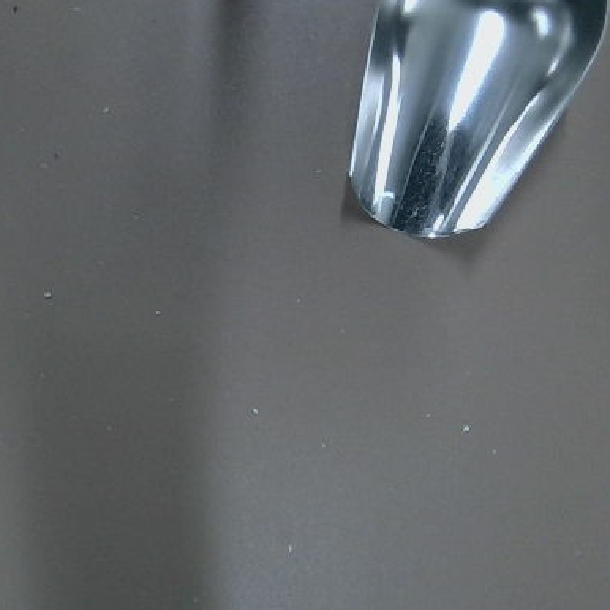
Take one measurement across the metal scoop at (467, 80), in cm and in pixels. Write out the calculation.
Physical span: about 9.1 cm
Endpoints: (369, 61), (567, 101)
Span in pixels = sqrt((567 - 369)^2 + (101 - 61)^2) = 202 px
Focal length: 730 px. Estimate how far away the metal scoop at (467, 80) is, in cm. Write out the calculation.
Depth = focal length * physical span / span in pixels = 730 * 9.1 / 202 = 32.9 cm
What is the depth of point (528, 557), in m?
0.357
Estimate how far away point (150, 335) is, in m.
0.363
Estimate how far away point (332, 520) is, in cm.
36.0
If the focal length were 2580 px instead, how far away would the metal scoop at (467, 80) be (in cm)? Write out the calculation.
Depth = focal length * physical span / span in pixels = 2580 * 9.1 / 202 = 116.2 cm
